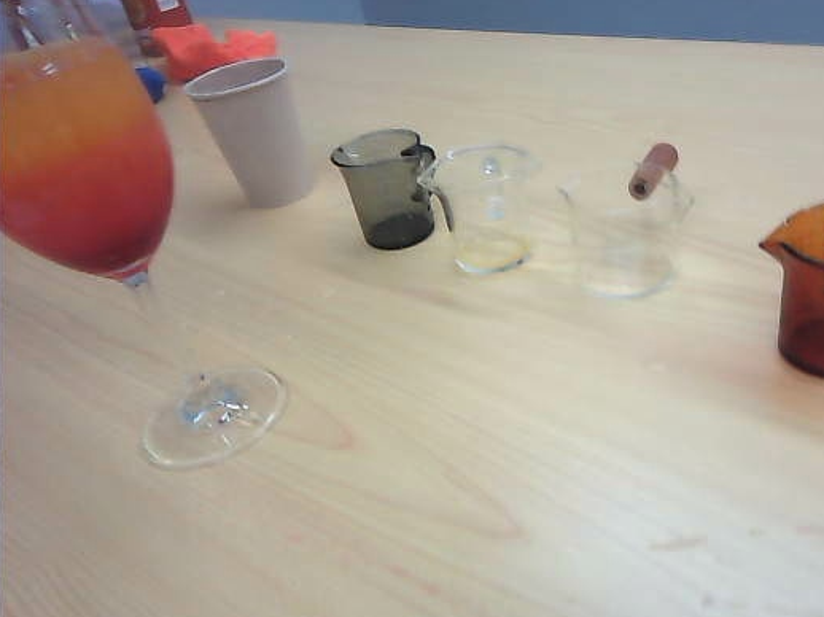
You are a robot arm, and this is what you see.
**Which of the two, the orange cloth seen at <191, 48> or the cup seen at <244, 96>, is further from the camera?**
orange cloth

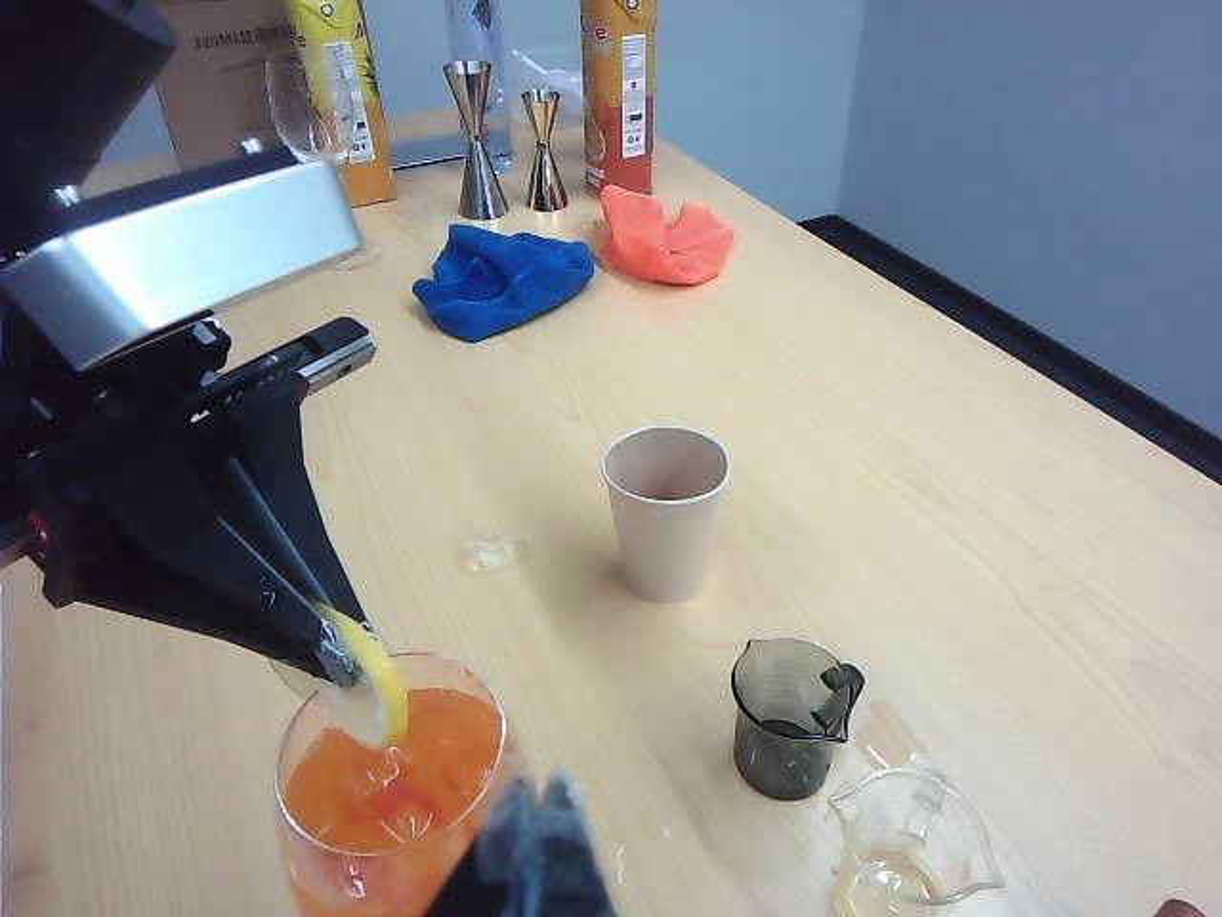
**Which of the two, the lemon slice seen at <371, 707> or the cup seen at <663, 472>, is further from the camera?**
cup

